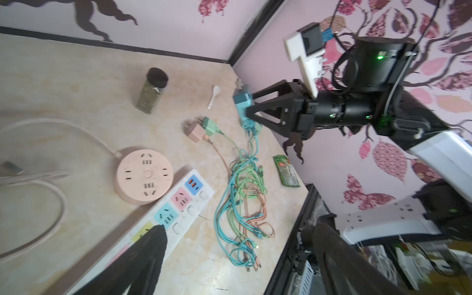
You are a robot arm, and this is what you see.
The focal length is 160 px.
Seen from the wrist camera, if the white power strip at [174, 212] were carried over to a box held by the gripper, which way would the white power strip move, right or left?
right
Would a sideways shift to the camera's left take the gripper away from or toward the white power strip?
toward
Would it be wrong to say the gripper is to the right of the spice jar in the wrist camera image?
no
